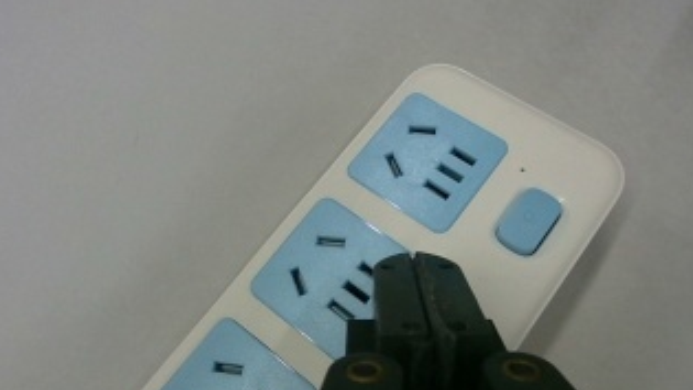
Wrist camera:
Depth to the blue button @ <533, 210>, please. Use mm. 126
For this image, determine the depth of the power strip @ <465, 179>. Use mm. 132
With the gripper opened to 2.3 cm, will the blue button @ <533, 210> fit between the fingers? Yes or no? Yes
